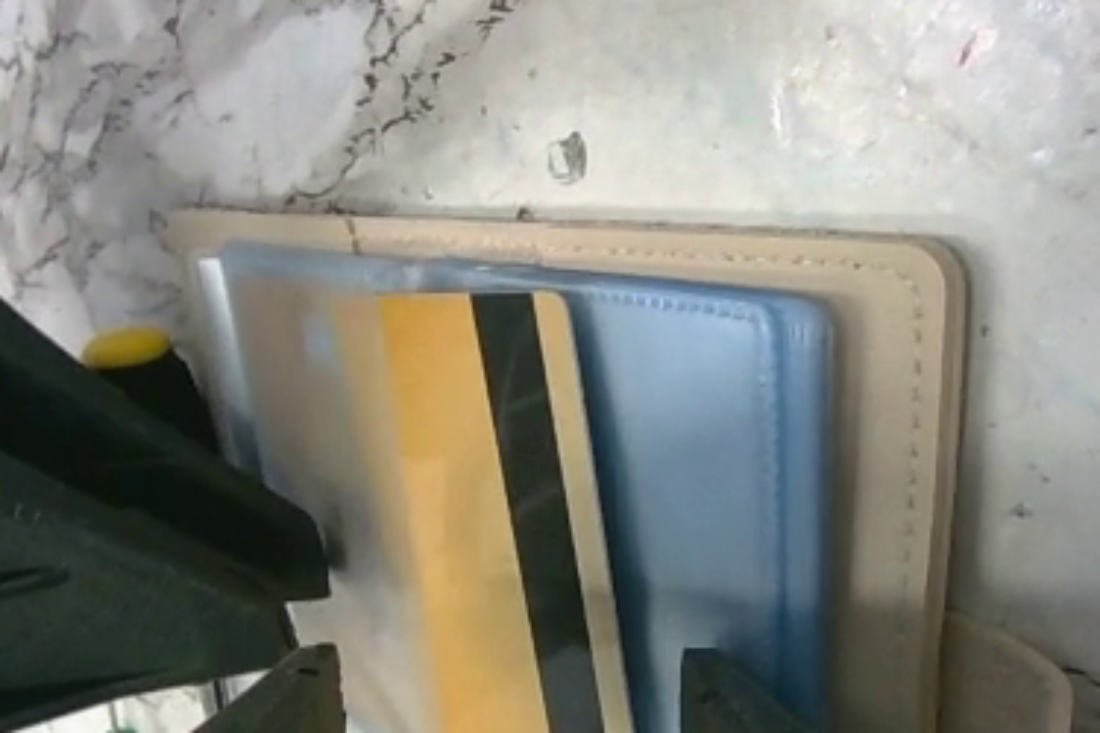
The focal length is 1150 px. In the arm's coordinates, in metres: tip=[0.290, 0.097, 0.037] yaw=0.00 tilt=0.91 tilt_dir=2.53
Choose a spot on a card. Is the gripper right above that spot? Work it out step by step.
Card: at (488, 546)
Spot straight below the gripper: (592, 635)
Gap right in the image ~ -0.021 m
Gap up in the image ~ 0.007 m
Image right, in the arm's axes = (cos(yaw), sin(yaw)) = (cos(0.00), sin(0.00)) = (1.000, 0.000)
Image up, in the arm's axes = (-sin(yaw), cos(yaw)) = (0.000, 1.000)
Move = gap right * image right + gap up * image up = -0.021 * (1.000, 0.000) + 0.007 * (0.000, 1.000) = (-0.021, 0.007) m
Target = tip + move = (0.290, 0.097) + (-0.021, 0.007) = (0.269, 0.104) m
Length of the move = sqrt((-0.021)**2 + 0.007**2) = 0.022 m
Lined up (within 0.02 m)? 0.022 >= 0.02, so no
